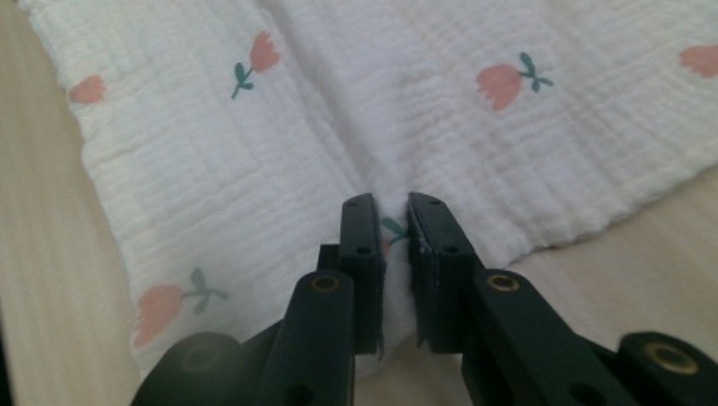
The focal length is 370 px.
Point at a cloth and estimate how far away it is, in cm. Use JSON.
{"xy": [254, 153], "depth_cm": 14.1}
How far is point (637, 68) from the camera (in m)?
0.138
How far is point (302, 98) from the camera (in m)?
0.150
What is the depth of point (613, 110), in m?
0.132
